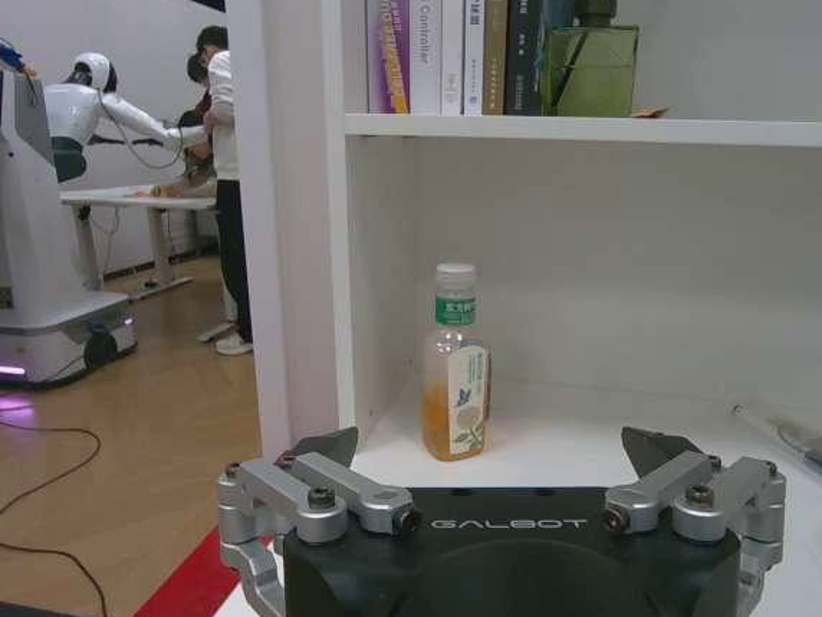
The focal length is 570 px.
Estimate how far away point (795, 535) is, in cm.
49.0
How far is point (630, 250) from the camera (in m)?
0.721
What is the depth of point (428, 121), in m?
0.491
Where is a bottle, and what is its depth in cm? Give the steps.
Position in the image: (454, 358)
Edges: (454, 459), (458, 264)
Size in the image = sqrt((458 - 454)^2 + (459 - 264)^2) = 195 px
Actual size ≈ 20.5 cm
Distance = focal length * actual size / size in the image = 570 * 20.5 / 195 = 59.9 cm
